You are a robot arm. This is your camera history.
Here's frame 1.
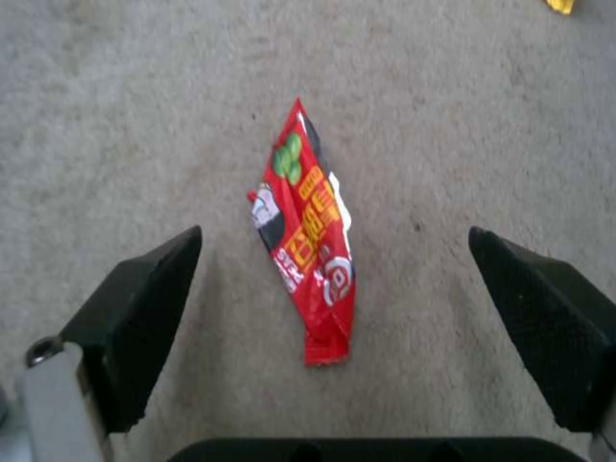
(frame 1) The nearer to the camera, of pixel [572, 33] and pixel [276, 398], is pixel [276, 398].
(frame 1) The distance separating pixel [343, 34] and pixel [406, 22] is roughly 0.037 meters.
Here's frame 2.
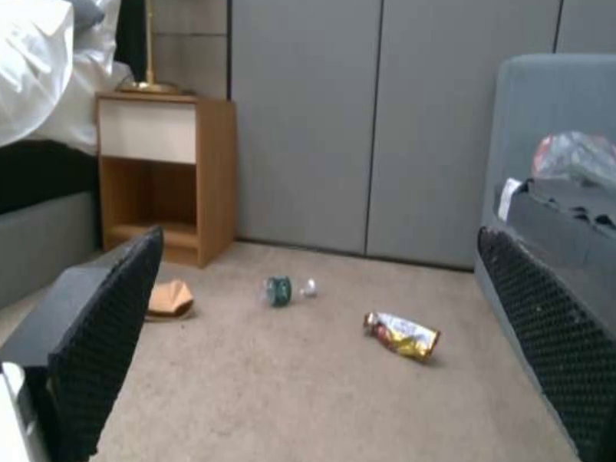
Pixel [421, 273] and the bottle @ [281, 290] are 0.600 meters apart.
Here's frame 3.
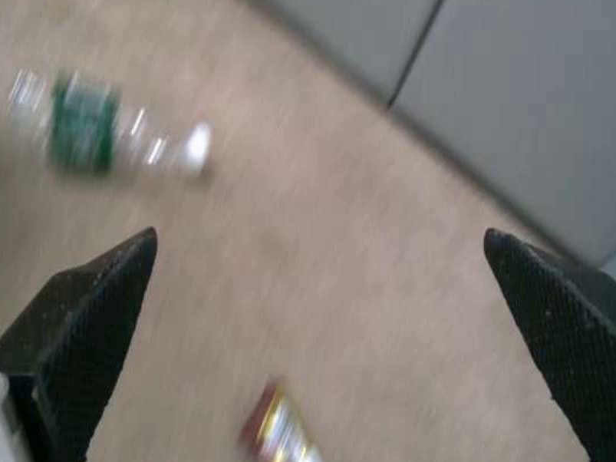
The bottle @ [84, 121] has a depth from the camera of 0.335 meters.
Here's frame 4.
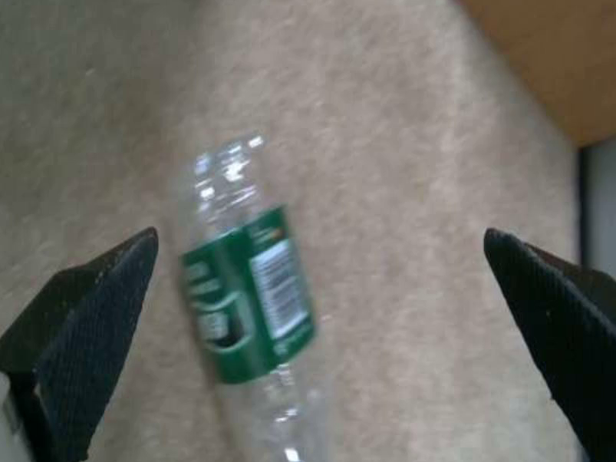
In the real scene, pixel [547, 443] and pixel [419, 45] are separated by 0.356 meters, point to point.
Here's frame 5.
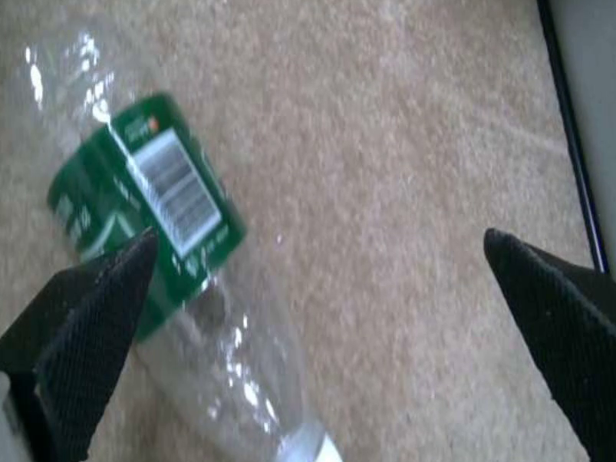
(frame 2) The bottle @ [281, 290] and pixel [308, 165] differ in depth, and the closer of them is the bottle @ [281, 290].
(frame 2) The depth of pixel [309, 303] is 1.137 meters.
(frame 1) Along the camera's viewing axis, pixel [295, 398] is 0.122 meters out.
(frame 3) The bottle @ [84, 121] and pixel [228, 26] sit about 0.375 meters from each other.
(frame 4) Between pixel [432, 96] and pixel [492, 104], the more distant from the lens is pixel [492, 104].
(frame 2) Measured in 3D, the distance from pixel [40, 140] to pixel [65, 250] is 0.268 meters.
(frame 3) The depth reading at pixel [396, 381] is 0.389 meters.
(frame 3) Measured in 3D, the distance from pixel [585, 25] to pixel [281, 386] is 0.549 meters.
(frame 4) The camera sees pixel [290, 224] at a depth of 0.259 meters.
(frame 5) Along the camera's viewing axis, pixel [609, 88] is 0.436 meters out.
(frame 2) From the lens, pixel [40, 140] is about 1.026 meters away.
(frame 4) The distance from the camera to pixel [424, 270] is 0.337 meters.
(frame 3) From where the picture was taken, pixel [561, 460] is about 0.428 meters away.
